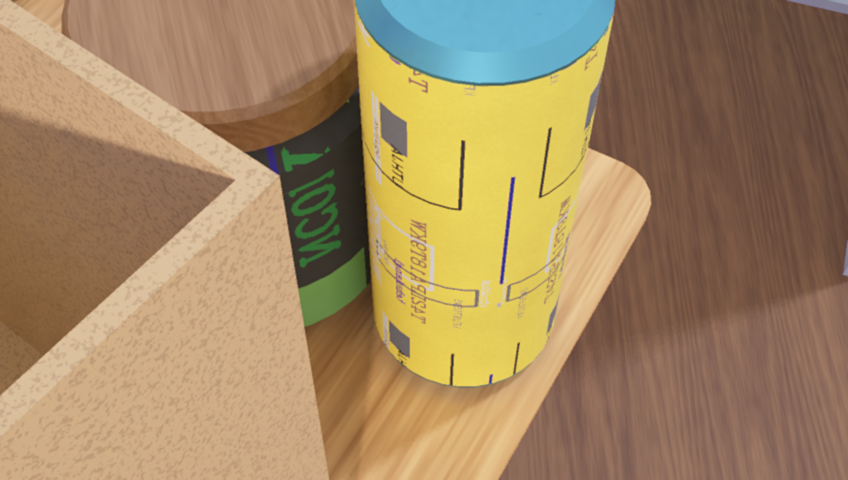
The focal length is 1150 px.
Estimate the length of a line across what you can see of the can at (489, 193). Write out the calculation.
True span ≈ 5.0 cm
Edge pixels: (366, 193), (578, 193)
Apparent span = 578 − 366 = 212 px
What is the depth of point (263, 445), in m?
0.20
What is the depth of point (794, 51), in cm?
142.3
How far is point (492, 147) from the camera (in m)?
0.23
